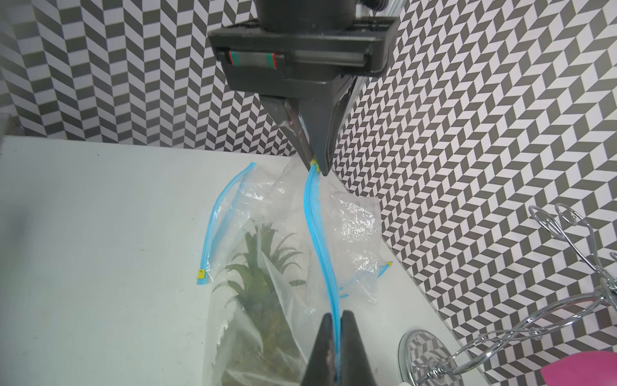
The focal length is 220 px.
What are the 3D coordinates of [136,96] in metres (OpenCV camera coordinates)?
(-0.380, -0.197, 0.447)

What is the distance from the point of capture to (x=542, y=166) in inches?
16.23

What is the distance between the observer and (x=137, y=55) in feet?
1.333

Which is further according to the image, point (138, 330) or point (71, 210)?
point (71, 210)

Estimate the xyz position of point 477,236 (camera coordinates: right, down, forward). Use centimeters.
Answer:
(36.2, 8.1, 49.8)

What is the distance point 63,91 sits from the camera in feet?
1.288

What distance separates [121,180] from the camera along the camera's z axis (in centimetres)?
40.7

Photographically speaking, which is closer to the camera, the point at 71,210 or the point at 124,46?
the point at 71,210

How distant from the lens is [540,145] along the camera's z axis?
412mm

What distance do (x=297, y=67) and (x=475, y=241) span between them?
0.562m

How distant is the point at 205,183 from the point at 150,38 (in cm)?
26.8

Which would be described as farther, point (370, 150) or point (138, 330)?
point (370, 150)

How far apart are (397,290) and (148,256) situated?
1.744 ft

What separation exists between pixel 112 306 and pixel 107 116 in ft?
1.213

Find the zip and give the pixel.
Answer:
(317,234)

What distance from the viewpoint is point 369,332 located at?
1.447 ft

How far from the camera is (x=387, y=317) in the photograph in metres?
0.490

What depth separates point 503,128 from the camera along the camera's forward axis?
1.478 ft
